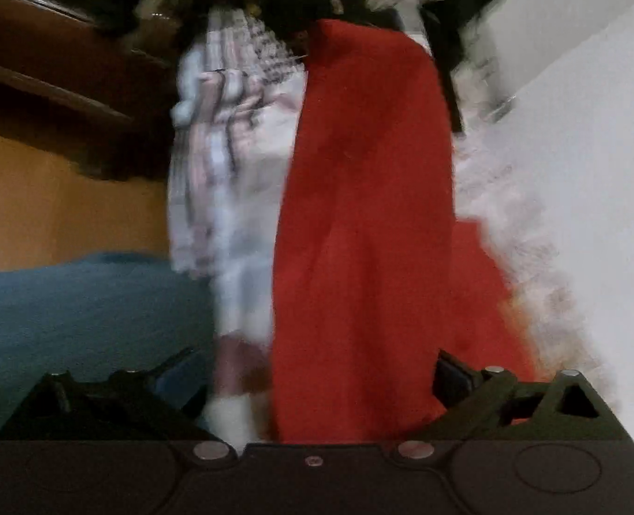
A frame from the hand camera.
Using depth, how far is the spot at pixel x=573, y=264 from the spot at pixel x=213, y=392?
about 65.7 inches
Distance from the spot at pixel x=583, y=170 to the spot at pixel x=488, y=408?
about 72.6 inches
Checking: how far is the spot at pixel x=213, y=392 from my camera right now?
about 6.4 inches
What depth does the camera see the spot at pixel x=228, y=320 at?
about 7.9 inches
